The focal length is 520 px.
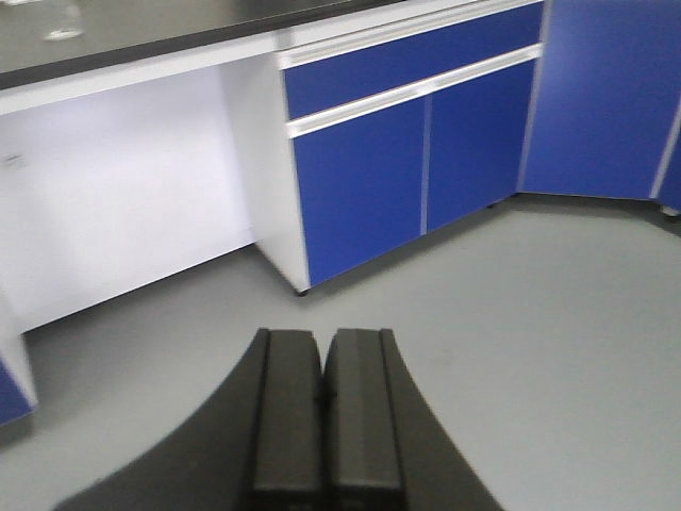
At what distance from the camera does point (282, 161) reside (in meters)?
1.13

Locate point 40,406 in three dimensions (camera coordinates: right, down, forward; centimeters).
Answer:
(-68.8, 41.7, 126.7)

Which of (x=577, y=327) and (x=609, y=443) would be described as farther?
(x=577, y=327)

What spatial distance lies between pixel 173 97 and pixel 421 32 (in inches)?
23.88

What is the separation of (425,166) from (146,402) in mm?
884

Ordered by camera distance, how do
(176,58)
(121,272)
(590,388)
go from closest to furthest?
(176,58) → (590,388) → (121,272)

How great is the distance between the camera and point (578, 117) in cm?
146.5

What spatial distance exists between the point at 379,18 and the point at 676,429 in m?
1.00

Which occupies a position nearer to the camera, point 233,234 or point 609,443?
point 609,443

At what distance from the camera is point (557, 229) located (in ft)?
5.32

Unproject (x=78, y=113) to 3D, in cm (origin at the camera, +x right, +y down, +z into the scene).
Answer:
(-56.5, -26.8, 119.5)

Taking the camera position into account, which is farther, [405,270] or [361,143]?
[405,270]

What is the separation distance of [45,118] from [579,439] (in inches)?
52.04

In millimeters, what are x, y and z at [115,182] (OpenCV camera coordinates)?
(-528, -123, 1308)

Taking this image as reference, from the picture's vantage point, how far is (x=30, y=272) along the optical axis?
1316mm

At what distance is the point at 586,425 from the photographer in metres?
1.11

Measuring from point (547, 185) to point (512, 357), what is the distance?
54.1cm

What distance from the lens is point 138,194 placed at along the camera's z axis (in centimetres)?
135.5

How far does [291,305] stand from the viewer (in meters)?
1.42

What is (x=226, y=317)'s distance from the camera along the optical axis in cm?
142.8

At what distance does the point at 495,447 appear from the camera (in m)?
1.08

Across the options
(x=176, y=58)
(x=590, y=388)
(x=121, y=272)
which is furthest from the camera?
(x=121, y=272)

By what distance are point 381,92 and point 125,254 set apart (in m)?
0.82
